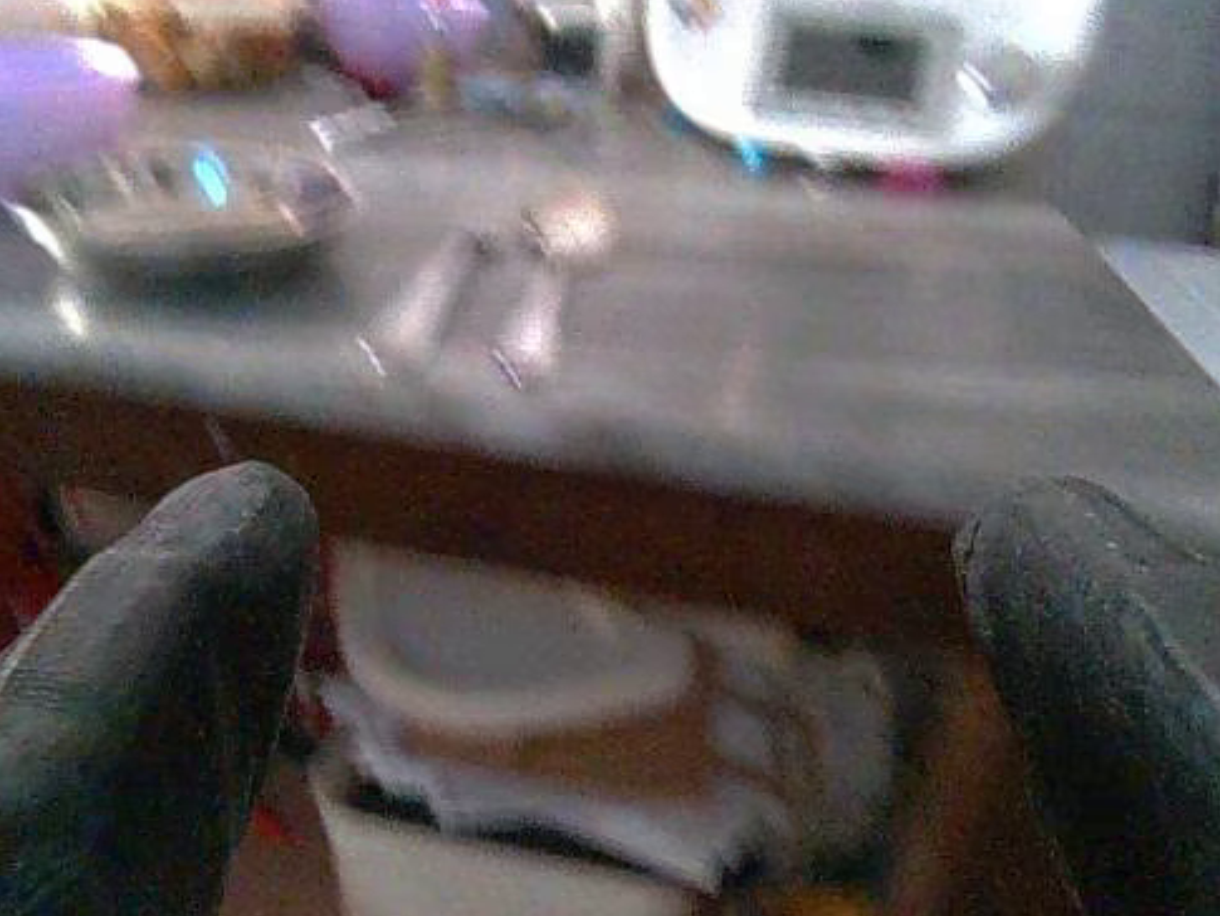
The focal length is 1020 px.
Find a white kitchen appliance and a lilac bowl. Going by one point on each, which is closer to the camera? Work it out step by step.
White kitchen appliance: at (939, 51), depth: about 63.3 cm
Lilac bowl: at (373, 13), depth: about 75.9 cm
Compare the depths: 63.3 < 75.9
Answer: white kitchen appliance
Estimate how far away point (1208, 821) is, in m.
0.063
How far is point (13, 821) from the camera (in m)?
0.055
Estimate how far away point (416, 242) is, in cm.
47.2
